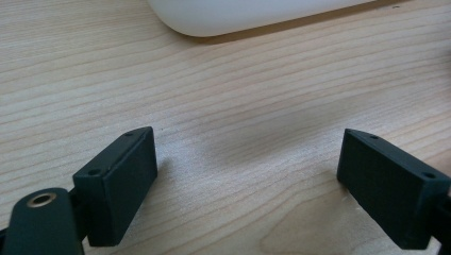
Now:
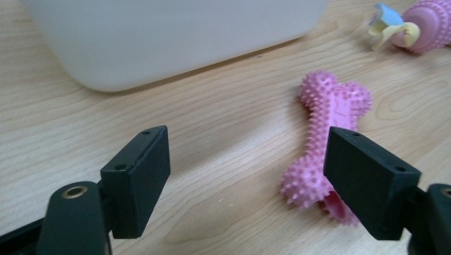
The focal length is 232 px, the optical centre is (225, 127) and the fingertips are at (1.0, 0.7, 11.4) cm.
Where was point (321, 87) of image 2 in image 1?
out of view
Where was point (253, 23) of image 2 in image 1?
out of view
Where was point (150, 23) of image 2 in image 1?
out of view
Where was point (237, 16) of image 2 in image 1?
out of view
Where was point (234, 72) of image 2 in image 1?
[359, 25]
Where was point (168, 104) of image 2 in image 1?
[268, 59]
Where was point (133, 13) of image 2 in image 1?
out of view
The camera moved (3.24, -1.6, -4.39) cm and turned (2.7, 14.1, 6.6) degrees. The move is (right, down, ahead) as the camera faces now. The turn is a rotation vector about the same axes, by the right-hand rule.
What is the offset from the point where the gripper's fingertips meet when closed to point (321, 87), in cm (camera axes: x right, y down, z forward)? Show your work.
Match in image 1: out of view, so can't triangulate
Estimated depth ~ 18.0 cm
Right of the camera = (x - centre x) * depth / focal length = (321 - 225) * 18.0 / 232 = 7.4 cm
Down from the camera = (y - centre y) * depth / focal length = (87 - 127) * 18.0 / 232 = -3.1 cm
Offset = (right, down, depth) - fingertips = (7.4, -3.1, 18.0) - (1.0, 0.7, 11.4) = (6.4, -3.8, 6.6) cm
Would the fingertips close on that exact spot? no
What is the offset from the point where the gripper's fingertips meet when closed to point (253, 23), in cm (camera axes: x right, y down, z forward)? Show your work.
Match in image 1: out of view, so can't triangulate
Estimated depth ~ 18.5 cm
Right of the camera = (x - centre x) * depth / focal length = (253 - 225) * 18.5 / 232 = 2.2 cm
Down from the camera = (y - centre y) * depth / focal length = (23 - 127) * 18.5 / 232 = -8.3 cm
Offset = (right, down, depth) - fingertips = (2.2, -8.3, 18.5) - (1.0, 0.7, 11.4) = (1.2, -9.0, 7.1) cm
Would the fingertips close on that exact spot? no
